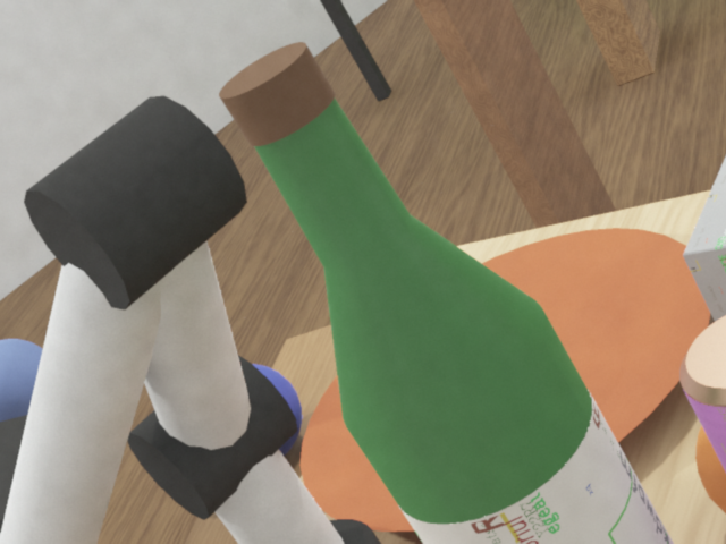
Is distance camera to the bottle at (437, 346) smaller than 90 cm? yes
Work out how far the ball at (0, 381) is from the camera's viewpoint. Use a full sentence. The z-distance from the camera to the ball at (0, 381) is 85.2 cm.
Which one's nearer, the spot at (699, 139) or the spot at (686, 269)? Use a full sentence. Comparing the spot at (699, 139) with the spot at (686, 269), the nearer to the camera is the spot at (686, 269).
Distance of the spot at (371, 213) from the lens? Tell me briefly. The spot at (371, 213) sits 38.2 cm from the camera.
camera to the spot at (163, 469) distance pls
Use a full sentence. From where the picture was taken, the spot at (163, 469) is about 58.6 cm away.
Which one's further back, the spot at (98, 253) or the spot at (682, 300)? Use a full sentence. Of the two, the spot at (98, 253) and the spot at (682, 300), the farther is the spot at (682, 300).
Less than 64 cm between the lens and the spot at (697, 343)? yes
